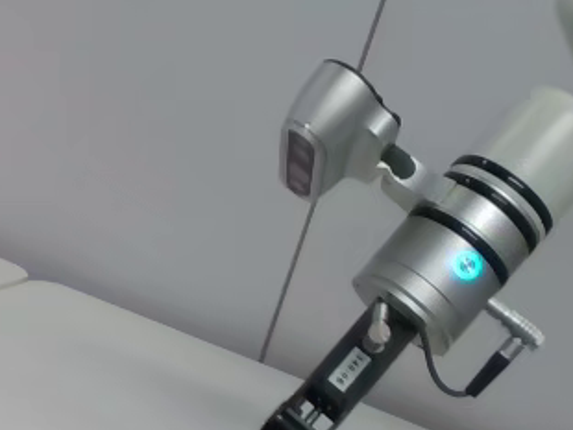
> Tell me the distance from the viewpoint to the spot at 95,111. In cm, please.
about 93.2 cm
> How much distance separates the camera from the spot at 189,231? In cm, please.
about 93.0 cm
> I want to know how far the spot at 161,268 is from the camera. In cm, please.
about 93.7 cm
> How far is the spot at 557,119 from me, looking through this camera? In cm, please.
about 55.5 cm
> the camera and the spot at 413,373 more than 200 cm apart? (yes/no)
no
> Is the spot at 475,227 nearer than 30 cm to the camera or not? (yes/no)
no
